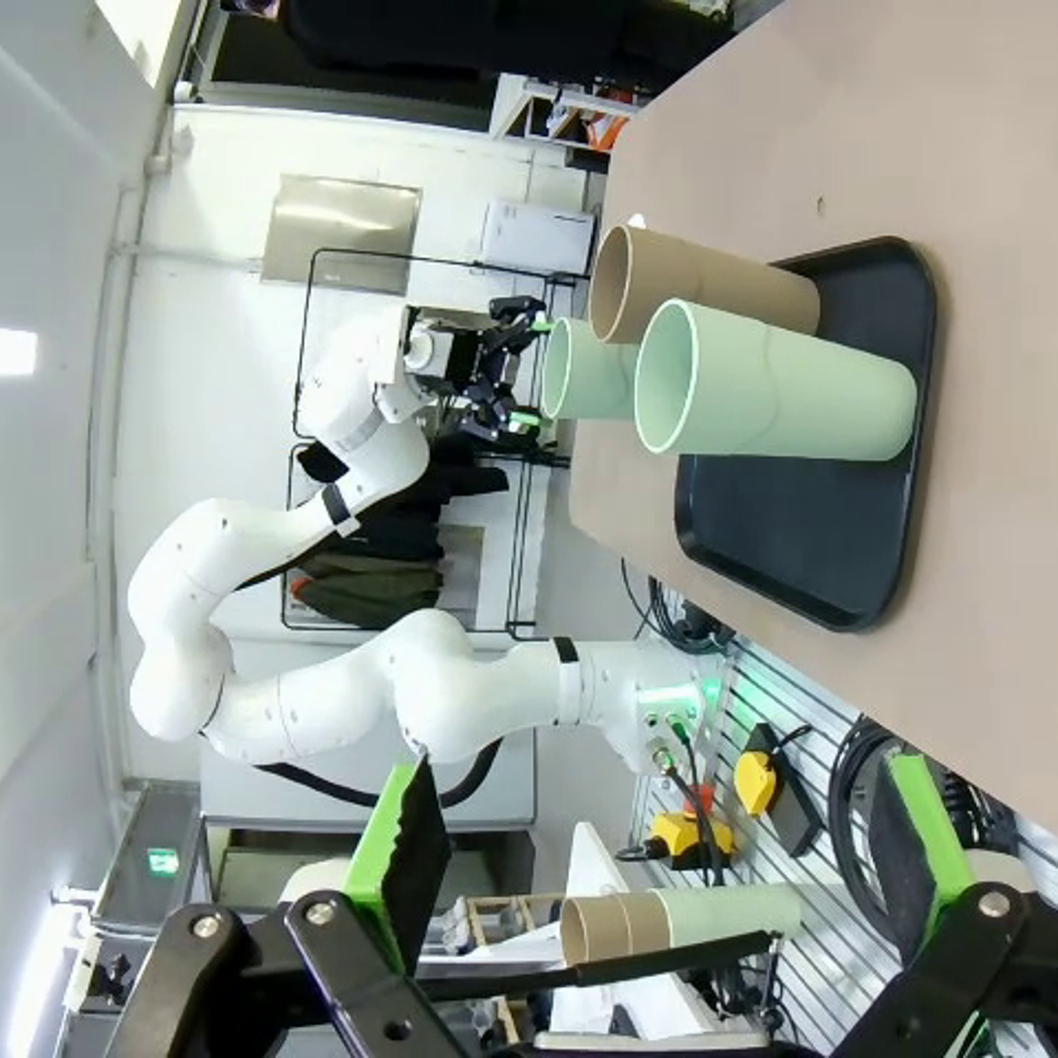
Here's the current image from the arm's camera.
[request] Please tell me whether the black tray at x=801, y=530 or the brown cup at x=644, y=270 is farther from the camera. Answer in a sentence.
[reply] The black tray is farther.
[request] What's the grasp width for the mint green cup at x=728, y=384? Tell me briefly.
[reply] Around 2.9 in across.
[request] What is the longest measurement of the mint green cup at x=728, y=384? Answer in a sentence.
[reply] I'd say 6.8 in.
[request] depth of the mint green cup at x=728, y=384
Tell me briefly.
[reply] 16.1 in from the camera.
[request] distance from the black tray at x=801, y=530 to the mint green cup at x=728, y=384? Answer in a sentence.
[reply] I get 8.3 in.
